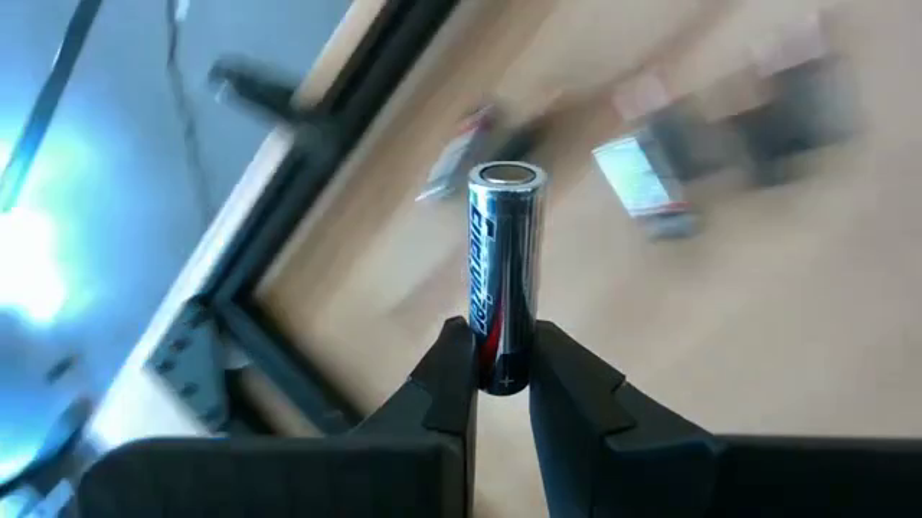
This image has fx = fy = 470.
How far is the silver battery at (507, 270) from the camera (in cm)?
9.5
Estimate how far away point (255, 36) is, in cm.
113.8
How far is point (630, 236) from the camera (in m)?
0.21
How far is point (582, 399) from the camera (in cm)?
6.9
